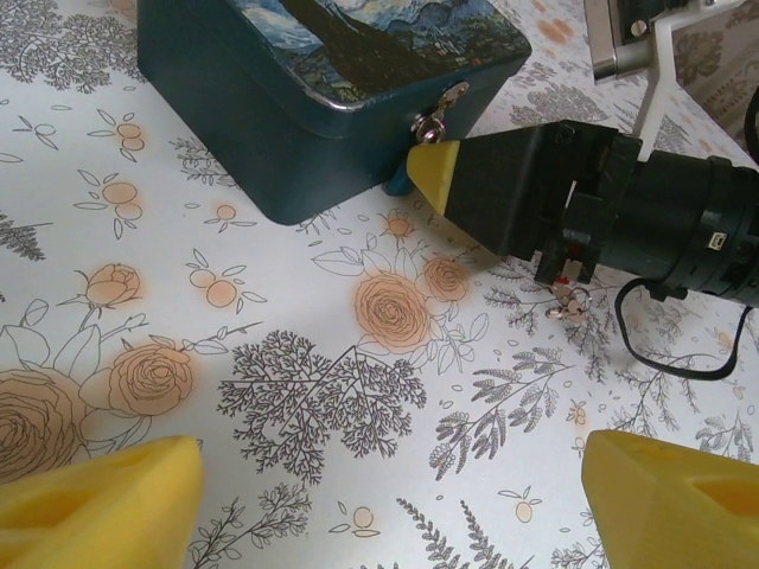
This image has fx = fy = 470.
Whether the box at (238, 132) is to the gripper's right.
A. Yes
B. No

B. No

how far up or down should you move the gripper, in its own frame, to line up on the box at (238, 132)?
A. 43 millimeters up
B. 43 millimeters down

A. 43 millimeters up

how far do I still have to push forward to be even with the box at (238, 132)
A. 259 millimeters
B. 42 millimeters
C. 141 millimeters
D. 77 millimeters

C. 141 millimeters

